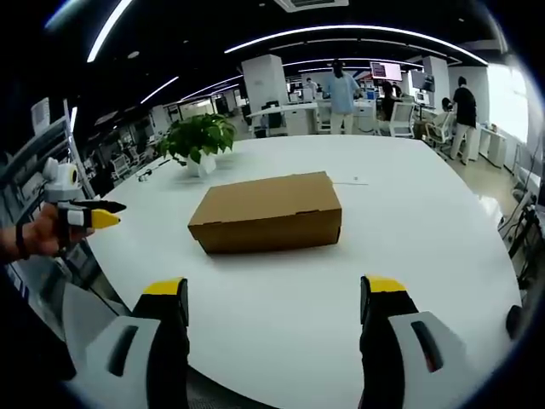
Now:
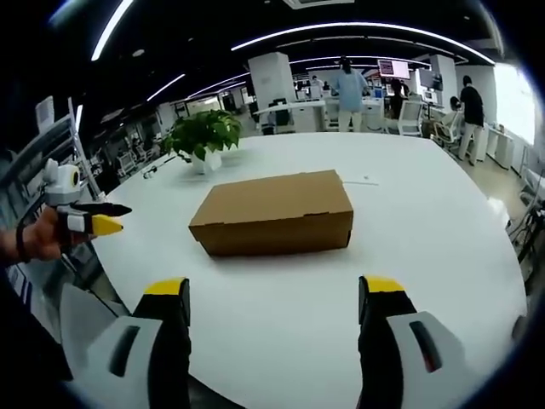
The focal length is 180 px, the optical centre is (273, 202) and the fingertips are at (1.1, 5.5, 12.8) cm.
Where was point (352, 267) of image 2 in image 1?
[343, 262]
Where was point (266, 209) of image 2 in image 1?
[261, 208]
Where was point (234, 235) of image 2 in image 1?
[231, 233]
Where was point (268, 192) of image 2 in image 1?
[262, 193]
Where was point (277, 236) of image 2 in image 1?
[271, 233]
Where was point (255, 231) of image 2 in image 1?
[251, 229]
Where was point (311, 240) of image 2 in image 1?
[303, 237]
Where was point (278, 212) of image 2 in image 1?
[272, 211]
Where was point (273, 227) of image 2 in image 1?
[268, 225]
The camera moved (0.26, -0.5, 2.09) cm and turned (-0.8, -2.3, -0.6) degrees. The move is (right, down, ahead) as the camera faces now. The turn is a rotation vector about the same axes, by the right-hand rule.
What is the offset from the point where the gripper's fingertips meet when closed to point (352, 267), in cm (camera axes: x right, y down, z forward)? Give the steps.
In image 1: (343, 262)
Lens distortion: too large to triangulate
Estimated depth ≈ 27.6 cm
Right of the camera ≈ 13.7 cm
Down from the camera ≈ 11.3 cm
Offset = (right, down, depth) − fingertips = (13.7, 11.3, 27.6) − (1.1, 5.5, 12.8) = (12.6, 5.8, 14.8) cm
Would the fingertips close on that exact spot? no
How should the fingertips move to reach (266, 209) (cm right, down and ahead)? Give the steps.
In image 1: (261, 208)
Lens distortion: small
Without the rotation = (261, 208) rotated by (0.8, 2.3, 0.6) degrees = (268, 205)
Parallax in y = 205 − 209 = -4 px, too small to triangulate
Estimated depth ≈ 30.8 cm
Right of the camera = (x − centre x) × depth ÷ focal length = (266 − 273) × 30.8 ÷ 180 = -1.2 cm
Down from the camera = (y − centre y) × depth ÷ focal length = (209 − 202) × 30.8 ÷ 180 = 1.2 cm
Offset = (right, down, depth) − fingertips = (-1.2, 1.2, 30.8) − (1.1, 5.5, 12.8) = (-2.3, -4.3, 18.0) cm
Would the fingertips close on that exact spot? no
